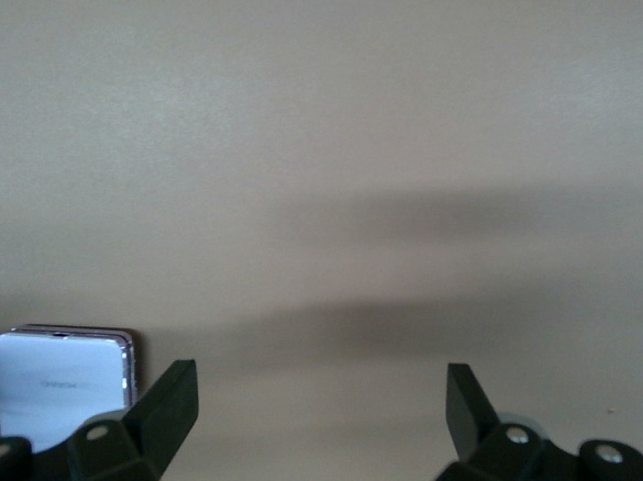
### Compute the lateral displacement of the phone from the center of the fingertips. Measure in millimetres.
158 mm to the left

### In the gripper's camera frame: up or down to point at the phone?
down

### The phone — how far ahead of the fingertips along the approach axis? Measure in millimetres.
80 mm

